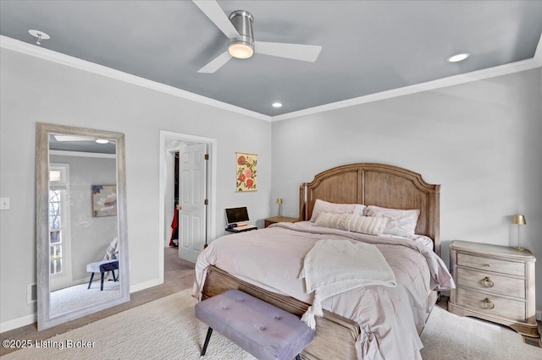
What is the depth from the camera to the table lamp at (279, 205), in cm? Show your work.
Opposite edges: (279, 197), (279, 216)
Real size across the view ≈ 37.2 cm
Size in the image = 216 - 197 = 19 px
Focal length ≈ 260 px
Depth = focal length · real size / size in the image = 260 · 37.2 / 19 = 509.1 cm
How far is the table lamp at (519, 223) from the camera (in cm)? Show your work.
Opposite edges: (516, 213), (522, 249)
Real size across the view ≈ 37.5 cm
Size in the image = √((522 - 516)² + (249 - 213)²) = 36 px
Depth = focal length · real size / size in the image = 260 · 37.5 / 36 = 270.8 cm
